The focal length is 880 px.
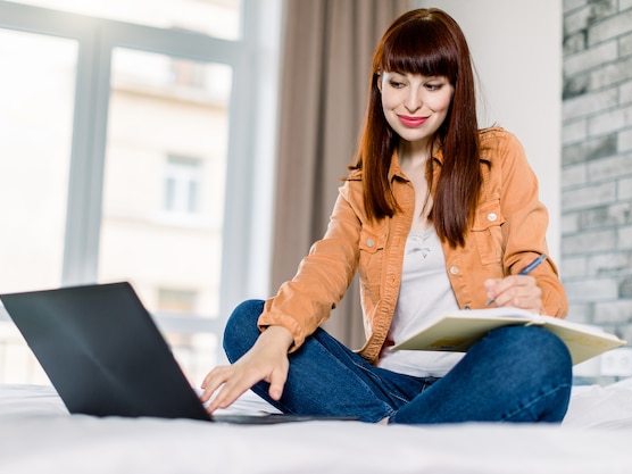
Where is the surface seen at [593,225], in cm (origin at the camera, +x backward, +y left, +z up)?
(-283, -89, 4)

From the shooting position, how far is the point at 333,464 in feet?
2.47

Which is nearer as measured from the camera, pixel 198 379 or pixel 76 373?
pixel 76 373

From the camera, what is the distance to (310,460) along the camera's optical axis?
2.46ft

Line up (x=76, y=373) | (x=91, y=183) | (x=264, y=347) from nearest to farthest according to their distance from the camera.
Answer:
(x=76, y=373) → (x=264, y=347) → (x=91, y=183)

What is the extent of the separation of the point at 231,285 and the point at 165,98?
0.92 m

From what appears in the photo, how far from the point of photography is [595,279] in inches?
111

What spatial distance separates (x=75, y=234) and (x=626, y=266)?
6.82 ft

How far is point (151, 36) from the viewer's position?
370 cm

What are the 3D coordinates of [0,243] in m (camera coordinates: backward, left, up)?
(-3.55, 1.29, -0.03)

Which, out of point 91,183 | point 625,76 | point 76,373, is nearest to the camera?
point 76,373

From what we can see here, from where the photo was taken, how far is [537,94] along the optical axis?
3.17 metres

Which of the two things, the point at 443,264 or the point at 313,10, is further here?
the point at 313,10

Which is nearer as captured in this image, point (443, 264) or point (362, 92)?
point (443, 264)

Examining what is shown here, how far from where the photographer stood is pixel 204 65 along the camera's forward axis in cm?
391

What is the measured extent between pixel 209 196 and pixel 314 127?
689 millimetres

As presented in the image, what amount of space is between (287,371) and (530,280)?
15.5 inches

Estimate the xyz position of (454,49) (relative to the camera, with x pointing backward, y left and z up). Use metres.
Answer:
(-1.60, -0.25, 0.34)

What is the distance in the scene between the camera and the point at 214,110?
13.1ft

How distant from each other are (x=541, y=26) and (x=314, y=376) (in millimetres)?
2167

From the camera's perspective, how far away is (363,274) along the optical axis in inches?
67.1

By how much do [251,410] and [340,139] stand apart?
7.39 ft

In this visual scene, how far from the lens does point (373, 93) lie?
1.74 metres
